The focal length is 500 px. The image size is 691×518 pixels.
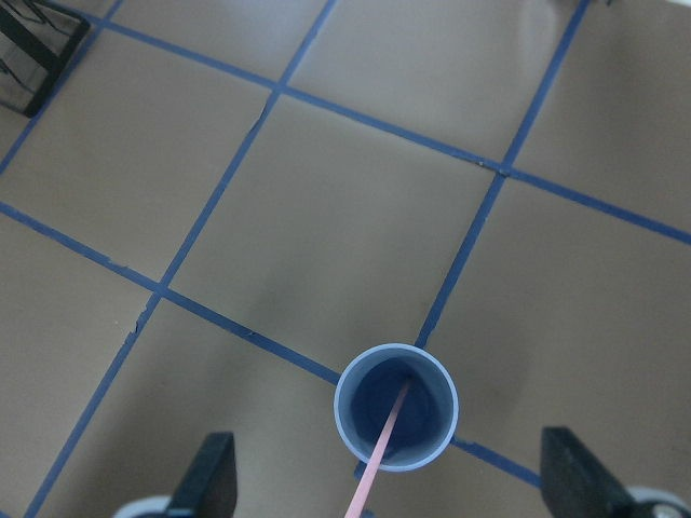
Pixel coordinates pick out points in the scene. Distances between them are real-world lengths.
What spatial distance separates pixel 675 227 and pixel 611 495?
39.8 centimetres

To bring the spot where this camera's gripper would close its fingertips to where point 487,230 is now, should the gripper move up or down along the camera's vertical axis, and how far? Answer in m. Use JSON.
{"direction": "up", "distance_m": 0.083}

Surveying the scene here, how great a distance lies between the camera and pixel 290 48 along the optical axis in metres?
0.534

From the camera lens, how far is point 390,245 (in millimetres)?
458

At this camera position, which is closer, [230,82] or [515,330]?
[515,330]

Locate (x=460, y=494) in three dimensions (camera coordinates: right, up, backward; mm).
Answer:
(89, -185, -394)

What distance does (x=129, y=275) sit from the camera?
1.590 feet

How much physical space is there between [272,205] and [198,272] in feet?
0.312

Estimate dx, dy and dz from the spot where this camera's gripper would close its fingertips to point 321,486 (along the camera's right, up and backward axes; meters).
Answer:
(-0.033, -0.128, -0.250)

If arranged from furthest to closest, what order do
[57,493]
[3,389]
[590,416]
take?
1. [3,389]
2. [57,493]
3. [590,416]

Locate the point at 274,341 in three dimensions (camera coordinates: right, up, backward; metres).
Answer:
(-0.065, -0.074, -0.448)

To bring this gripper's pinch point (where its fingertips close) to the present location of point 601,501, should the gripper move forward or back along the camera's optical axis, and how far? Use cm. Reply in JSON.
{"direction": "back", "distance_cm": 5.0}

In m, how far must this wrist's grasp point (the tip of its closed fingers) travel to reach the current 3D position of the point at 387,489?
0.274

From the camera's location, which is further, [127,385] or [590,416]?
[127,385]

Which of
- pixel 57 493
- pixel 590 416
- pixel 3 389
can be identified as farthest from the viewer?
pixel 3 389

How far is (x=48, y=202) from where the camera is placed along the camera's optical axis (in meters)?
0.520

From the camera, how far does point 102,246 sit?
0.498 metres

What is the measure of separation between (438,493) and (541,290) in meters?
0.187

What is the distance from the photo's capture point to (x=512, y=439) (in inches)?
15.74

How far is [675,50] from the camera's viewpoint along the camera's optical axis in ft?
1.560

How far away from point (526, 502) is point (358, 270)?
22.9cm

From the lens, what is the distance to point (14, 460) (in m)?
0.449

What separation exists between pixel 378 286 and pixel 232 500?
31.6cm

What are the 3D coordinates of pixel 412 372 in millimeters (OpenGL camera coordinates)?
(53, -93, -411)

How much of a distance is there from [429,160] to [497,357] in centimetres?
19.2

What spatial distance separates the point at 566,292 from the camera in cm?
42.6

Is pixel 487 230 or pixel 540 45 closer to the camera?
pixel 487 230
